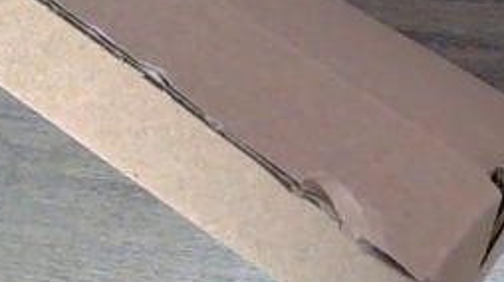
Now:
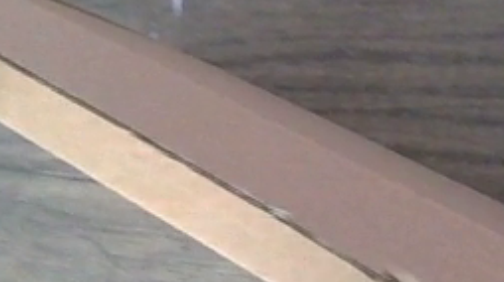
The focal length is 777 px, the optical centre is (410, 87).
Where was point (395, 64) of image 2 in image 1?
out of view
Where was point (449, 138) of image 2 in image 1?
[416, 14]
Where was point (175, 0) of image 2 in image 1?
out of view
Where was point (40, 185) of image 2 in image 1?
out of view
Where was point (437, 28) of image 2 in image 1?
out of view
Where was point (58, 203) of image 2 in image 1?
out of view
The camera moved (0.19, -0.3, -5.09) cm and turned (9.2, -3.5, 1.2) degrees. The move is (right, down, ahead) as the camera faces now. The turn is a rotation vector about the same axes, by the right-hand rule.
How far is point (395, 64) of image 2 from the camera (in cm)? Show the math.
Match in image 1: out of view, so can't triangulate
Estimated depth ≈ 30.9 cm
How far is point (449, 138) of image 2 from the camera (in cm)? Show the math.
Match in image 1: (416, 14)
Lens distortion: small
Without the rotation = (416, 14) rotated by (-9.2, 3.5, -1.2) degrees = (463, 138)
Shift in x = 463 - 449 = 14 px
Pixels from centre = 463 - 410 = 53 px
Depth = (focal length * move right - pixels from centre * move ahead) / shift = (777 * 0.19 - 53 * (-5.09)) / 14 = (147.63 - (-269.77)) / 14 = 417.4 / 14 = 29.8 cm
